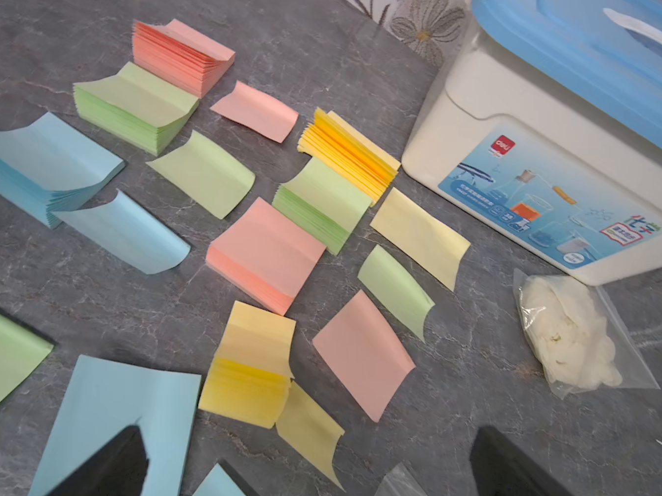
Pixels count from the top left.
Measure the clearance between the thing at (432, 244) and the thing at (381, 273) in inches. 0.8 inches
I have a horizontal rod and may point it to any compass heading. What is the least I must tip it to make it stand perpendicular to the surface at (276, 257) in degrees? 69°
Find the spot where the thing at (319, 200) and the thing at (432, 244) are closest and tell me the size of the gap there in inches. 0.5 inches
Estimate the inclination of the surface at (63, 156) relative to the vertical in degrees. 77°
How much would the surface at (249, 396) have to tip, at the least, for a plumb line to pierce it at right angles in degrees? 41°
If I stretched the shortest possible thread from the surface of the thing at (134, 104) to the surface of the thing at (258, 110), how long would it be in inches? 0.6 inches
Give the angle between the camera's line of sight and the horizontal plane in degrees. 54°
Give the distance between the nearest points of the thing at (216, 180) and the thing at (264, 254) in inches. 0.7 inches
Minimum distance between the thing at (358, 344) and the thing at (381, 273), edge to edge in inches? 0.4 inches
